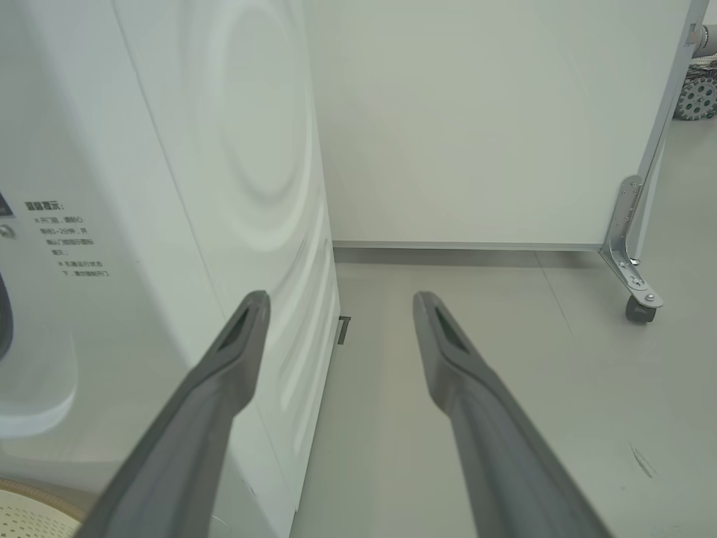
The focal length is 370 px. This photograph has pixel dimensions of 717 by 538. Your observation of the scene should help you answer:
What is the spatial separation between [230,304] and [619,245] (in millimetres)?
872

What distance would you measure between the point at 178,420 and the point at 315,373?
53.3 centimetres

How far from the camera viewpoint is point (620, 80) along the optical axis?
2.226 feet

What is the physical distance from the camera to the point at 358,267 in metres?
0.99

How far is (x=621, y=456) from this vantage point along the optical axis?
518mm

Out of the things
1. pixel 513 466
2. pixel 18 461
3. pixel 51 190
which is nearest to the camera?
pixel 513 466

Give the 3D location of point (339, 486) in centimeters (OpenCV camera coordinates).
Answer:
(-2.7, 31.1, 49.7)

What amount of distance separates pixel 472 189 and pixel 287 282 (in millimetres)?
521

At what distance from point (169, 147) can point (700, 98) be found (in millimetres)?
3046

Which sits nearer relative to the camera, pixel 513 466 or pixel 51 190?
pixel 513 466

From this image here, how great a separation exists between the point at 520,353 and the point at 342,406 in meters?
0.35

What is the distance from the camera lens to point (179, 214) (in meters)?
0.22

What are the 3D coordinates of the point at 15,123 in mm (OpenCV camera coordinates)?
(-153, -66, 149)

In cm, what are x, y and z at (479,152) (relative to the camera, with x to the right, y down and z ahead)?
(24.0, -23.2, 76.1)

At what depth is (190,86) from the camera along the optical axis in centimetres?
23.6

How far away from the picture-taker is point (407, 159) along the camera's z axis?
0.78m

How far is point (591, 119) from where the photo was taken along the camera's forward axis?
715mm

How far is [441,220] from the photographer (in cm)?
84.4

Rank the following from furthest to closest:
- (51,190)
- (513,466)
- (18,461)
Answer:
(18,461) > (51,190) > (513,466)

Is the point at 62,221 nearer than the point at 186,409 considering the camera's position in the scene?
No

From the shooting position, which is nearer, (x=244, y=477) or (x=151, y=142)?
(x=151, y=142)

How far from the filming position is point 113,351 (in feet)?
0.73

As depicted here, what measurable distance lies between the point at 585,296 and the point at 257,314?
902 mm
